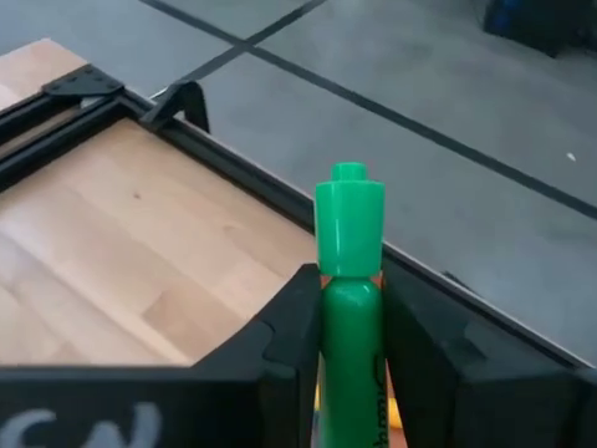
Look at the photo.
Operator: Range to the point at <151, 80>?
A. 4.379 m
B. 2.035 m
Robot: B
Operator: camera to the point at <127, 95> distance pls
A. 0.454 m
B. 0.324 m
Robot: A
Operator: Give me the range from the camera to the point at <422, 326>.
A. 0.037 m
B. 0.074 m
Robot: B
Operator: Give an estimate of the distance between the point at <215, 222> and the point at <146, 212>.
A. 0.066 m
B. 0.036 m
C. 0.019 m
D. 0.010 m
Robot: A
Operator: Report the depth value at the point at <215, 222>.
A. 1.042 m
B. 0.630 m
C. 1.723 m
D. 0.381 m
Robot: D
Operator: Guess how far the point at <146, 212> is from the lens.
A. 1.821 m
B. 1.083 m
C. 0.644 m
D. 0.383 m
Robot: D
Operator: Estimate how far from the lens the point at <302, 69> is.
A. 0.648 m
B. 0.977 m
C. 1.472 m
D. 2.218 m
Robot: D
